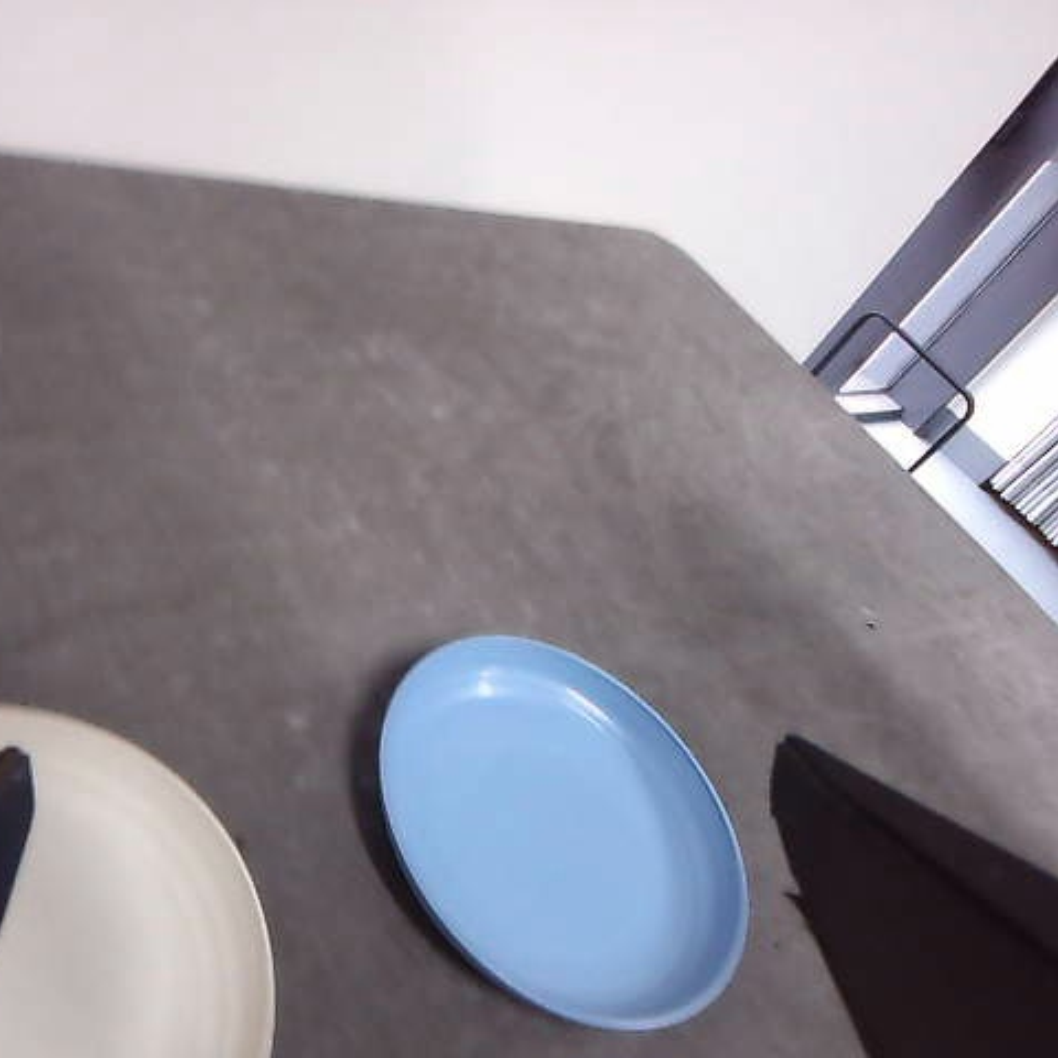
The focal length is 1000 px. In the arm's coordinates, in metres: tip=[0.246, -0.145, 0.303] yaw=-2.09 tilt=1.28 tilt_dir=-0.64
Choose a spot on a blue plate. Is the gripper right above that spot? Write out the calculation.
Blue plate: pixel (563, 836)
Going straight down, the gripper lands: below the picture
Gap right in the picture ≈ 0.194 m
Gap up in the picture ≈ 0.215 m
Picture right, in the arm's axes = (cos(yaw), sin(yaw)) = (cos(-2.09), sin(-2.09)) = (-0.496, -0.868)
Picture up, in the arm's axes = (-sin(yaw), cos(yaw)) = (0.868, -0.496)
Move = gap right × picture right + gap up × picture up = 0.194 × (-0.496, -0.868) + 0.215 × (0.868, -0.496) = (0.090, -0.275) m
Goal = tip + move = (0.246, -0.145) + (0.090, -0.275) = (0.336, -0.420) m
Distance to move = √(0.090² + (-0.275)²) = 0.289 m
Lined up (within 0.02 m)? 0.289 ≥ 0.02, so no
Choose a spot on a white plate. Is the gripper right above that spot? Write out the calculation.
White plate: pixel (133, 948)
Going straight down, the gripper lands: below the picture
Gap right in the picture ≈ 0.001 m
Gap up in the picture ≈ 0.117 m
Picture right, in the arm's axes = (cos(yaw), sin(yaw)) = (cos(-2.09), sin(-2.09)) = (-0.496, -0.868)
Picture up, in the arm's axes = (-sin(yaw), cos(yaw)) = (0.868, -0.496)
Move = gap right × picture right + gap up × picture up = 0.001 × (-0.496, -0.868) + 0.117 × (0.868, -0.496) = (0.101, -0.059) m
Goal = tip + move = (0.246, -0.145) + (0.101, -0.059) = (0.347, -0.204) m
Distance to move = √(0.101² + (-0.059)²) = 0.117 m
Lined up (within 0.02 m)? 0.117 ≥ 0.02, so no
